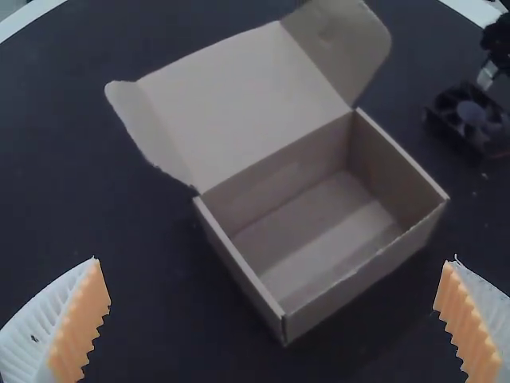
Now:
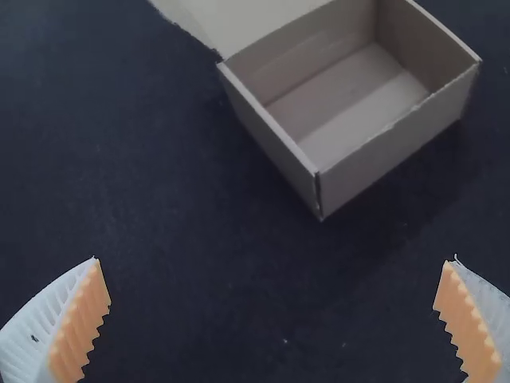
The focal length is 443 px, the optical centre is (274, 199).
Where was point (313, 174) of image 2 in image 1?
[280, 317]
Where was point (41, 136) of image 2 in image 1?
[21, 232]
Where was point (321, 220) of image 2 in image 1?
[285, 345]
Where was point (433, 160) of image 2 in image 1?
[395, 290]
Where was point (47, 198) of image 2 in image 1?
[27, 296]
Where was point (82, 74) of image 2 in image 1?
[61, 175]
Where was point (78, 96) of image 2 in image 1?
[57, 198]
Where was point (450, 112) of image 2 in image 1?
[414, 245]
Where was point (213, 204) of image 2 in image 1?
[185, 326]
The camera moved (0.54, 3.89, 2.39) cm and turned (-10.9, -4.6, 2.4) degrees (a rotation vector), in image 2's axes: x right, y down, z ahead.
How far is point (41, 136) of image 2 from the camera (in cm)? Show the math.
Match in image 1: (21, 232)
Lens distortion: too large to triangulate
Estimated depth ≈ 44.4 cm
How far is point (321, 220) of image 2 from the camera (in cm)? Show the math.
Match in image 1: (285, 345)
Lens distortion: too large to triangulate
Estimated depth ≈ 36.0 cm
